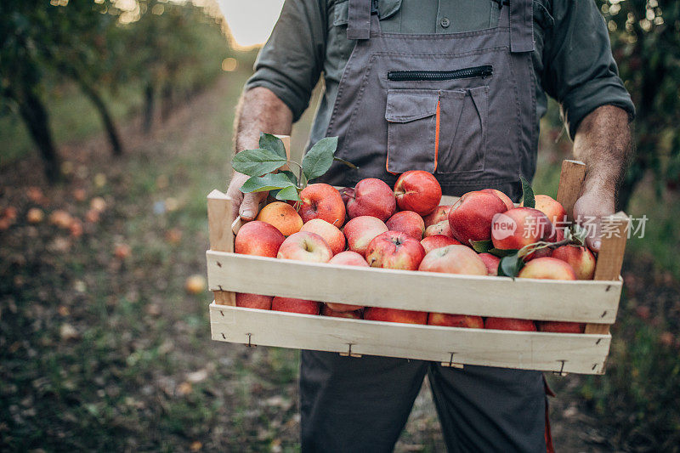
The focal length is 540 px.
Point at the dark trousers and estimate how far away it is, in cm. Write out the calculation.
Position in the image: (392, 395)
Endpoints: (300, 399), (545, 410)
Size in pixels = sqrt((545 - 300)^2 + (410 - 399)^2) = 245 px
Actual size ≈ 38.6 cm
Depth = focal length * actual size / size in pixels = 540 * 38.6 / 245 = 85.1 cm
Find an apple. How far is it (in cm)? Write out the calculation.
Position in the image: (453, 261)
Endpoints: (422, 259), (484, 263)
Size in pixels = sqrt((484 - 422)^2 + (263 - 259)^2) = 62 px
Actual size ≈ 7.5 cm
Depth = focal length * actual size / size in pixels = 540 * 7.5 / 62 = 65.3 cm
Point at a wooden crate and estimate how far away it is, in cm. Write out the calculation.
Position in the image: (421, 297)
Endpoints: (210, 286), (614, 310)
Size in pixels = sqrt((614 - 210)^2 + (310 - 286)^2) = 405 px
Actual size ≈ 48.8 cm
Depth = focal length * actual size / size in pixels = 540 * 48.8 / 405 = 65.1 cm
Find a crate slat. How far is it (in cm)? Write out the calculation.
Position in the image: (417, 288)
Endpoints: (210, 271), (614, 305)
Size in pixels = sqrt((614 - 210)^2 + (305 - 271)^2) = 405 px
Actual size ≈ 47.5 cm
Depth = focal length * actual size / size in pixels = 540 * 47.5 / 405 = 63.3 cm
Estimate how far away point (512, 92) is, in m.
0.84
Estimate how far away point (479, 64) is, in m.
0.83
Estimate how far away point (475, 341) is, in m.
0.65
